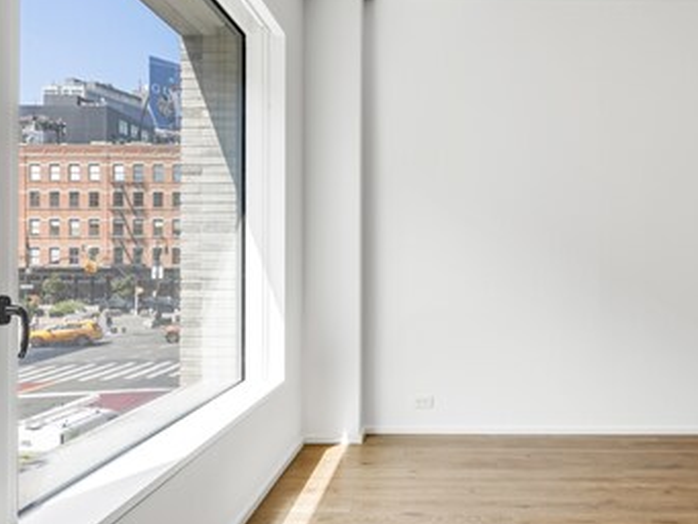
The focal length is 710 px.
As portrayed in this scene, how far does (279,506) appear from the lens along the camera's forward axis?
3493 mm

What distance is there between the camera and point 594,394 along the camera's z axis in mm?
4662

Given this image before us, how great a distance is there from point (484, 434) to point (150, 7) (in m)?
3.29

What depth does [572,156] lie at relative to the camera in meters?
4.69

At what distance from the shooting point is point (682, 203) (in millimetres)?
4602

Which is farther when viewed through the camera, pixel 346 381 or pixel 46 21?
pixel 346 381

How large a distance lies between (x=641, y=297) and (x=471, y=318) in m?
1.16

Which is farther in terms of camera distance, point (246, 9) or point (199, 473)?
point (246, 9)

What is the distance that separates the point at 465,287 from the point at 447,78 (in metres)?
1.43

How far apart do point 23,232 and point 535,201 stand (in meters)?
3.41

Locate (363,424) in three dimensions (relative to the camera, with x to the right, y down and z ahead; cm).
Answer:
(11, 109, 482)

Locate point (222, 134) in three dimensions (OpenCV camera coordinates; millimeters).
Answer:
(-621, -644, 3706)

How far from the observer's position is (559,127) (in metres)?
4.70

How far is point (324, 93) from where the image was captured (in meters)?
4.66

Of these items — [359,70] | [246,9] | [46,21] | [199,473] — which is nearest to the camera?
[46,21]

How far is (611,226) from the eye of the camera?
4.65 metres

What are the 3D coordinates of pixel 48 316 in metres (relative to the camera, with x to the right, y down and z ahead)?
(-0.85, 0.15, 2.18)

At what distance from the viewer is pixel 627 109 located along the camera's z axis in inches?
183

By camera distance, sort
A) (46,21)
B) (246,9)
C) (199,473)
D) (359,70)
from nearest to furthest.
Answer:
(46,21), (199,473), (246,9), (359,70)

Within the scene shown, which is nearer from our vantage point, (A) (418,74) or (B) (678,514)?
(B) (678,514)

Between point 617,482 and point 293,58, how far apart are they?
120 inches

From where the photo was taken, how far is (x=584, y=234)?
4668 millimetres

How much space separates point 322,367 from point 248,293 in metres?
0.85
